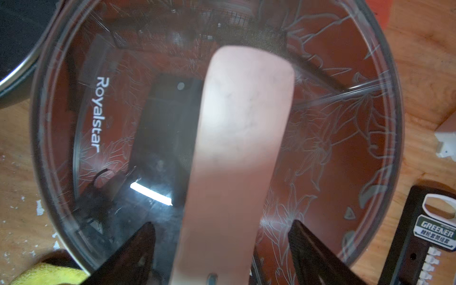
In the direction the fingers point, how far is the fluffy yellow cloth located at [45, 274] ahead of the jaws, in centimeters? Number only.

4.4

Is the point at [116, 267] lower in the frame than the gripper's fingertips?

yes

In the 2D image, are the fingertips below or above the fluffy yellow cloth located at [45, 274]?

above

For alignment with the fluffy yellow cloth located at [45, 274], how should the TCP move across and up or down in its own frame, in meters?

0.225 to the left, 0.145 down

